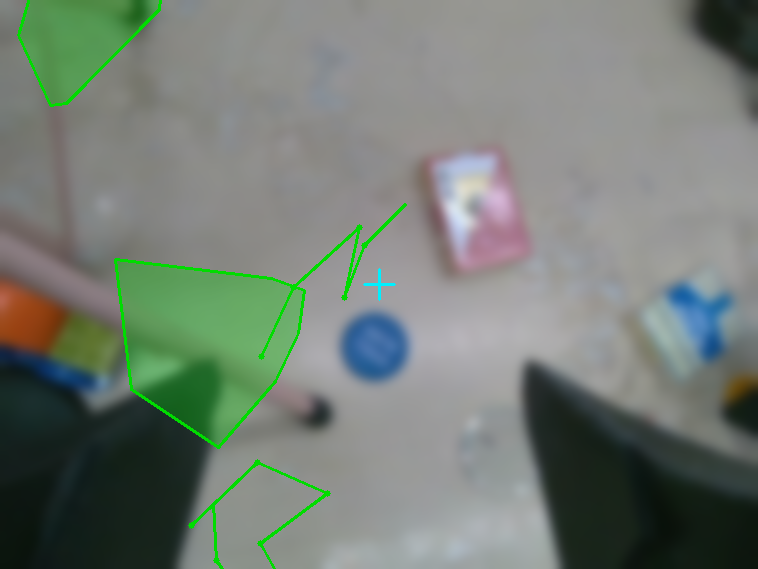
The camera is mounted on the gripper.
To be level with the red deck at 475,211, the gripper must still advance 0.223 meters.
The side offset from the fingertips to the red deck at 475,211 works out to 0.068 meters right.
